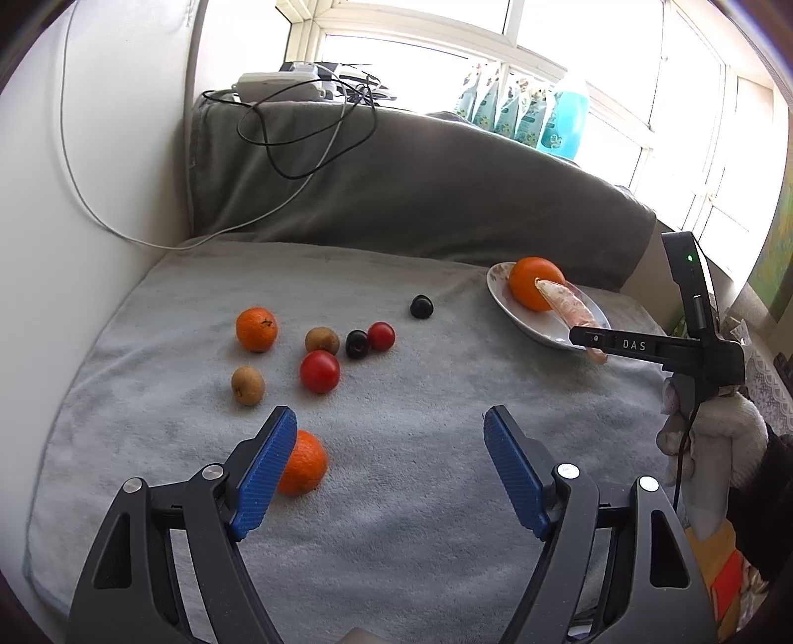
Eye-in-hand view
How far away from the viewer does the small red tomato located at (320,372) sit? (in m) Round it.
0.22 m
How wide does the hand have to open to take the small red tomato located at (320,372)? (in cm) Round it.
3 cm
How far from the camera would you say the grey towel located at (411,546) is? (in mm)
143 mm
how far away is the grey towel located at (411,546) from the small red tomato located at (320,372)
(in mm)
134 mm
